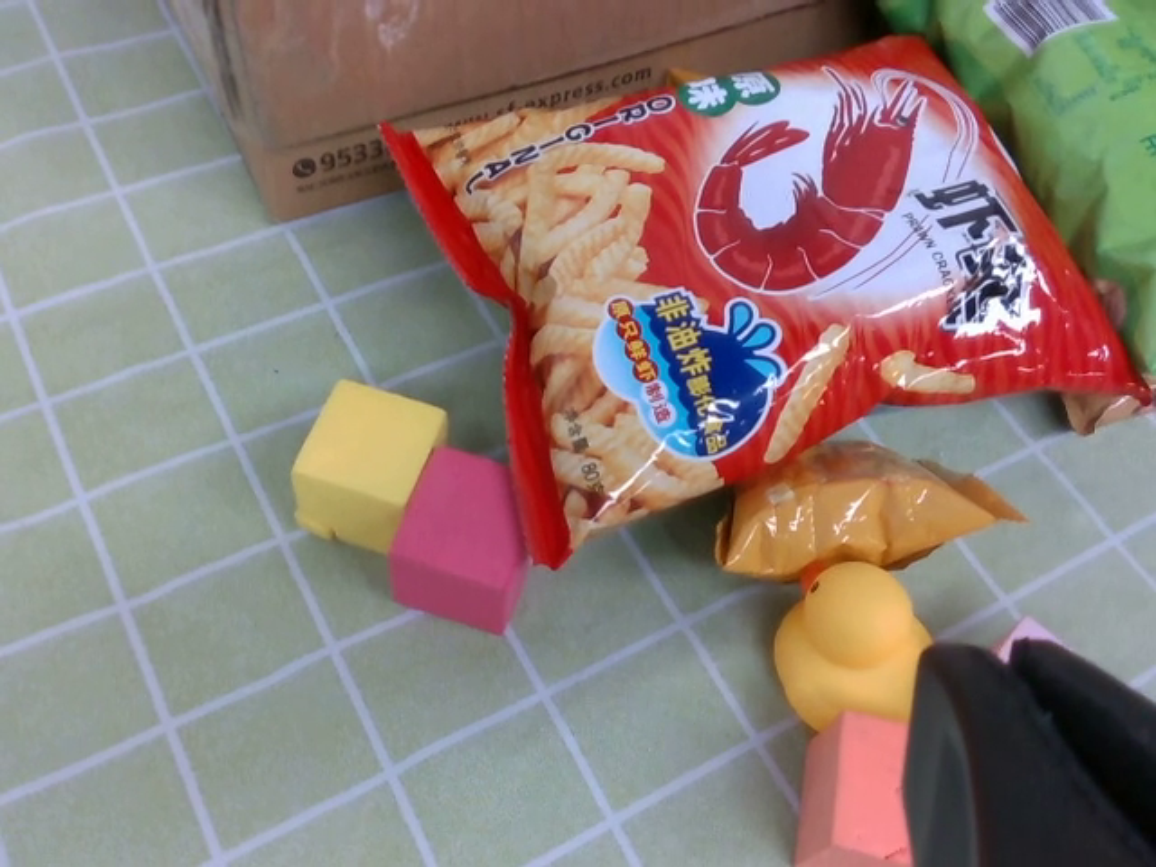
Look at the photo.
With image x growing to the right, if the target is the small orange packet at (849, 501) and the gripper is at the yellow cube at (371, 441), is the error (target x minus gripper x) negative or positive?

positive

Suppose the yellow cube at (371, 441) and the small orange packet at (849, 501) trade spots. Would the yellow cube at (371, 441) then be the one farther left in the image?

no

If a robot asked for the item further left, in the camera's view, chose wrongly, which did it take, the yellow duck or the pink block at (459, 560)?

the yellow duck

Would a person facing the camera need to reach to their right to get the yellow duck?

no

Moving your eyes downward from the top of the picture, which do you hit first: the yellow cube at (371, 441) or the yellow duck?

the yellow cube

